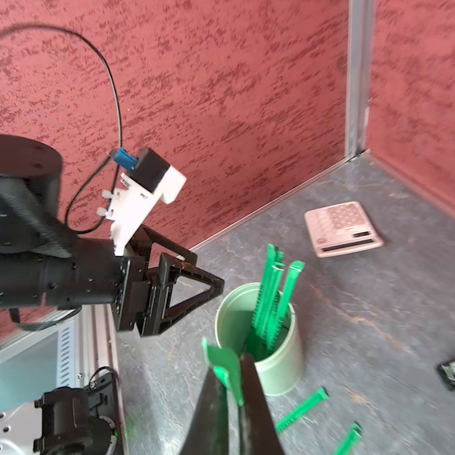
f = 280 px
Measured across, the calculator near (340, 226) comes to 12.4 centimetres.
